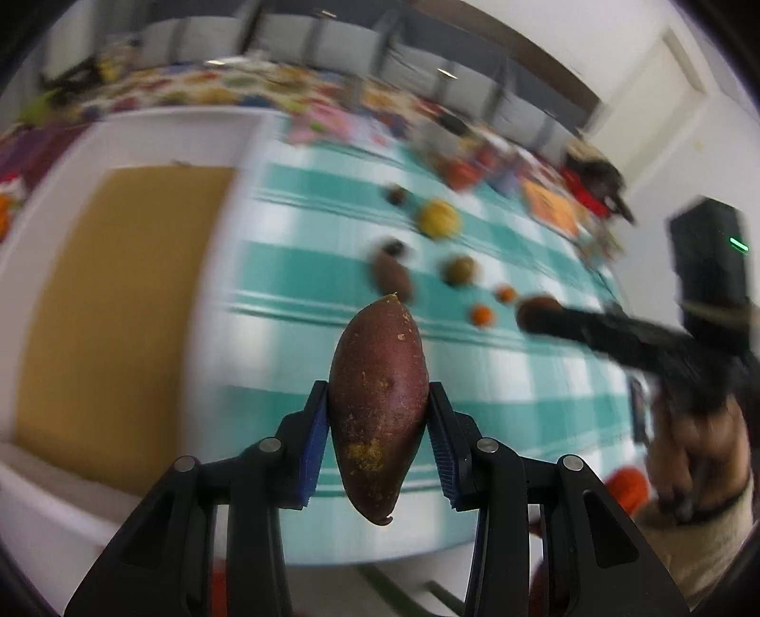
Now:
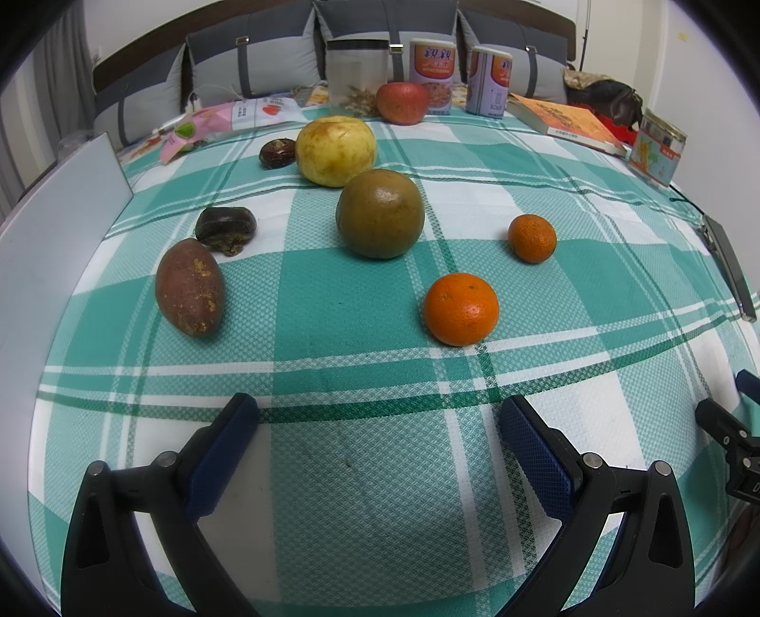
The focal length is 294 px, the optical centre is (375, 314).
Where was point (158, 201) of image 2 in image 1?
[312, 190]
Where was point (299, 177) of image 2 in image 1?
[414, 224]
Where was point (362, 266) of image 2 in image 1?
[448, 288]
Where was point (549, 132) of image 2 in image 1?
[535, 218]
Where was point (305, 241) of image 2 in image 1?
[425, 268]
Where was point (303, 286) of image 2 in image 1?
[429, 291]
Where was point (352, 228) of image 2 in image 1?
[454, 276]
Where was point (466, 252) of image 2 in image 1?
[480, 292]
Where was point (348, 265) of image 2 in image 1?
[443, 286]
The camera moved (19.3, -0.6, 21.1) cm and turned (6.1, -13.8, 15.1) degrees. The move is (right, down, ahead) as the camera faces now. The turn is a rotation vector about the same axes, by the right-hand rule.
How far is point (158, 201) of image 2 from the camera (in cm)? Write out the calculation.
Match in image 1: (312, 190)
Lens distortion: too large to triangulate
Estimated depth: about 22.8 cm
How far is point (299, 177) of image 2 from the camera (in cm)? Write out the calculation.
Match in image 1: (414, 224)
Lens distortion: too large to triangulate
Estimated depth: about 22.3 cm
